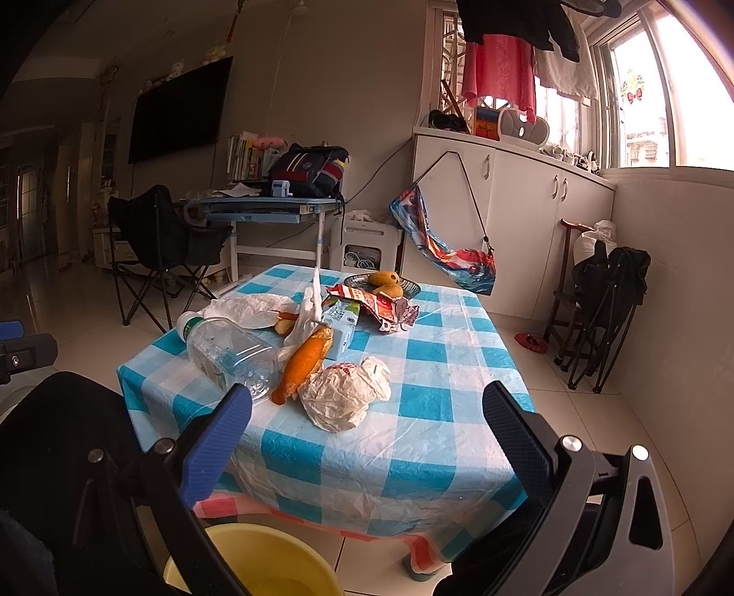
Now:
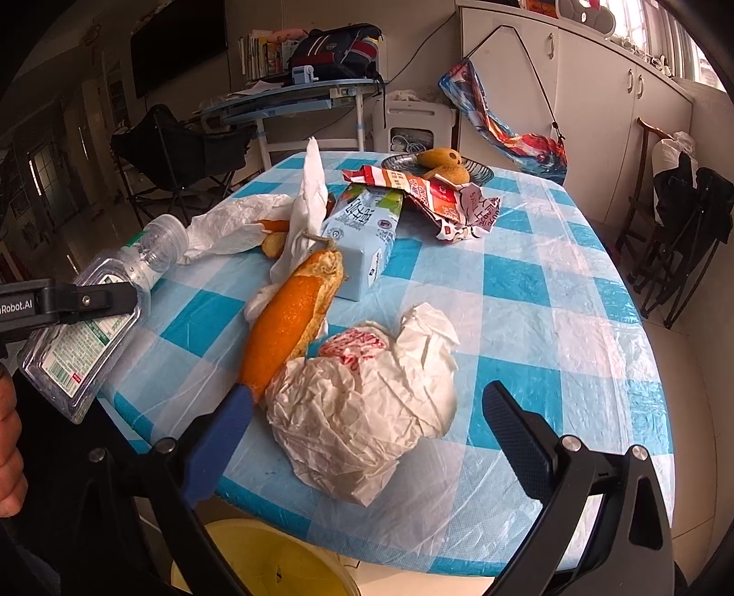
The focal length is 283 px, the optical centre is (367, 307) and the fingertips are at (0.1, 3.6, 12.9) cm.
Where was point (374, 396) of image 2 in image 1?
[356, 379]
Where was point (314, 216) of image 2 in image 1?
[318, 310]
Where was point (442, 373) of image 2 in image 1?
[383, 379]
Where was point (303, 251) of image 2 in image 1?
[312, 327]
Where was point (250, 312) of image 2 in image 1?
[280, 357]
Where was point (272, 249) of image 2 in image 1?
[281, 329]
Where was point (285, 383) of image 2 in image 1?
[311, 380]
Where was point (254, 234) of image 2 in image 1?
[271, 318]
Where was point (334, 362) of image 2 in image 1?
[337, 369]
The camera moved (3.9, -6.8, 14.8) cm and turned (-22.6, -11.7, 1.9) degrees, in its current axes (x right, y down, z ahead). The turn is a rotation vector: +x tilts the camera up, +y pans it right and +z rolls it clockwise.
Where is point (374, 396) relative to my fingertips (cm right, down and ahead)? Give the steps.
Same point in image 1: (356, 379)
Lens distortion: small
Corrected for the turn = (356, 379) rotated by (22.6, 11.7, -1.9) degrees = (415, 265)
Shift in y = 265 - 396 = -131 px
Pixels from centre = 265 - 307 = -42 px
Depth = (focal length × move down - pixels from centre × move ahead) / shift = (283 × (-6.8) - (-42) × 14.8) / (-131) = (-1924.4 - (-621.6)) / (-131) = -1302.8 / (-131) = 9.9 cm
Right of the camera = (x - centre x) × depth / focal length = (374 - 367) × 9.9 / 283 = 0.2 cm
Down from the camera = (y - centre y) × depth / focal length = (396 - 307) × 9.9 / 283 = 3.1 cm
From the fingertips = (right, down, depth) - fingertips = (0.2, 3.1, 9.9) - (0.1, 3.6, 12.9) = (0.1, -0.5, -3.0) cm
Would closing now pinch that exact spot? maybe
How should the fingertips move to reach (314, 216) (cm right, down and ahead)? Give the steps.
Same point in image 1: (318, 310)
Lens distortion: small
Corrected for the turn = (318, 310) rotated by (22.6, 11.7, -1.9) degrees = (374, 194)
Shift in x = 374 - 314 = 60 px
Pixels from centre = 374 - 367 = 7 px
Depth = (focal length × move right - pixels from centre × move ahead) / shift = (283 × 3.9 - 7 × 14.8) / 60 = (1103.7 - 103.6) / 60 = 1000.1 / 60 = 16.7 cm
Right of the camera ≈ -3.2 cm
Down from the camera ≈ -5.6 cm
From the fingertips = (right, down, depth) - fingertips = (-3.2, -5.6, 16.7) - (0.1, 3.6, 12.9) = (-3.3, -9.2, 3.8) cm
Would closing now pinch that exact spot? no
